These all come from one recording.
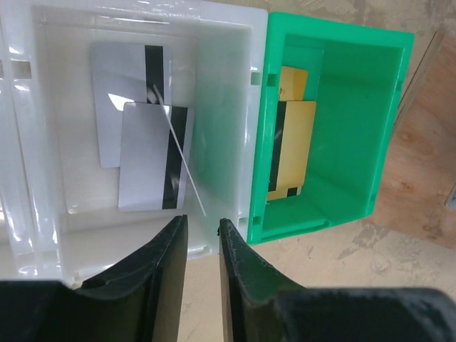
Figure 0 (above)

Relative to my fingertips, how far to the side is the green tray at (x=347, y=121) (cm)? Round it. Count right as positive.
+12
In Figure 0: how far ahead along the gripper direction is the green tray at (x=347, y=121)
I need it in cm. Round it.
12
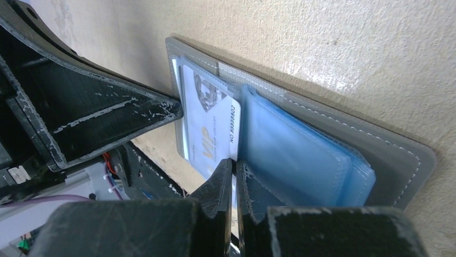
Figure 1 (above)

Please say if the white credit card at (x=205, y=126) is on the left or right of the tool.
left
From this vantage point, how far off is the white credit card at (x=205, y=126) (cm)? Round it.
16
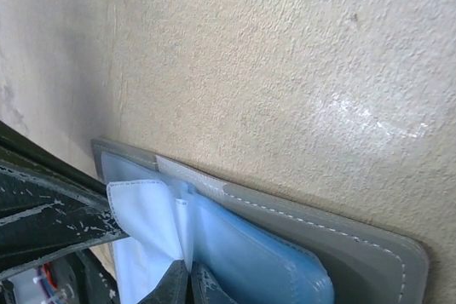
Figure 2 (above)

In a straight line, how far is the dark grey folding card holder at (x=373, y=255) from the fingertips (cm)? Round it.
8
